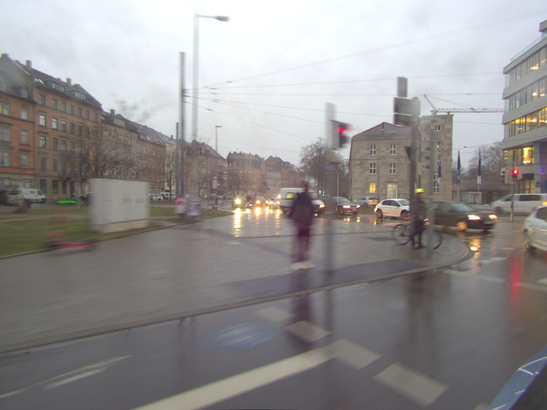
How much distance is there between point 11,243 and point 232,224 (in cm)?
876

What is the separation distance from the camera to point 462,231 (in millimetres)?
17250

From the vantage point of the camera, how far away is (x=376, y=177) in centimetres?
6661

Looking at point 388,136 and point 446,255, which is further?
point 388,136

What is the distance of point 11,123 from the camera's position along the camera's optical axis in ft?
161

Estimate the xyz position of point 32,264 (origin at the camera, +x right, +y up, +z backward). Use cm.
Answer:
(-477, -113, -651)

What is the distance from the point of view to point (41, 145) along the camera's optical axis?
180ft

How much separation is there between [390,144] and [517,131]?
1998cm

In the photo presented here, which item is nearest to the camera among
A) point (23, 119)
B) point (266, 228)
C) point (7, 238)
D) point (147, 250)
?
point (147, 250)

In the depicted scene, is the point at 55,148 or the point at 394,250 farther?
the point at 55,148

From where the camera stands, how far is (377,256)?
902 cm

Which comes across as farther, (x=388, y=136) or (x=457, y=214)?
(x=388, y=136)

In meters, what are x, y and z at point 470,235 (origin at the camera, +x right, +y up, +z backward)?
(8.26, -1.24, -14.66)

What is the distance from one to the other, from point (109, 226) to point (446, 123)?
64.1 meters

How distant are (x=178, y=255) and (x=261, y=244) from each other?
293 centimetres

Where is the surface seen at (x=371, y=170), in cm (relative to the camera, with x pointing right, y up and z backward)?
(1881, 638, -6638)

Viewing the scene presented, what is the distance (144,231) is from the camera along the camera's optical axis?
39.9 ft

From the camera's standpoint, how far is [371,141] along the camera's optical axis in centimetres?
6609

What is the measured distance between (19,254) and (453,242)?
12.9 metres

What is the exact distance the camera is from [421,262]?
27.5ft

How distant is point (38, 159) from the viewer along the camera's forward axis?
5407 centimetres

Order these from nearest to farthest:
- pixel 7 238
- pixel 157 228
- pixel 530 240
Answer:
1. pixel 7 238
2. pixel 530 240
3. pixel 157 228

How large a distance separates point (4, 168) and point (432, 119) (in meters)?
70.6
